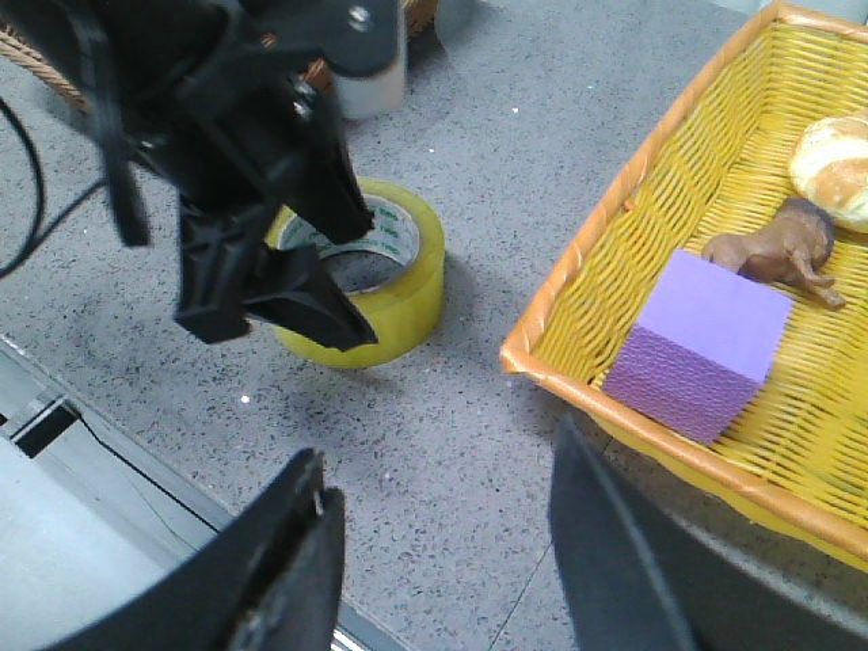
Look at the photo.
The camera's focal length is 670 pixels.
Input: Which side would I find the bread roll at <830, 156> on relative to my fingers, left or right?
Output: right
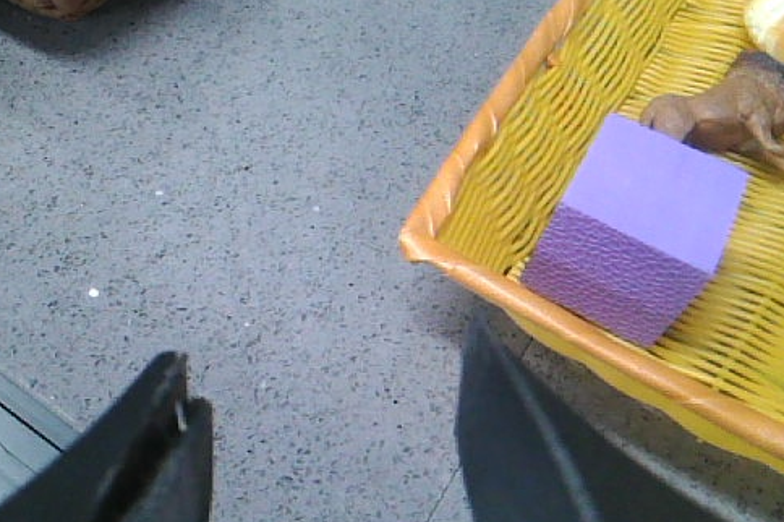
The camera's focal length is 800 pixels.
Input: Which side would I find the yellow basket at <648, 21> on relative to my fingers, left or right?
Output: right
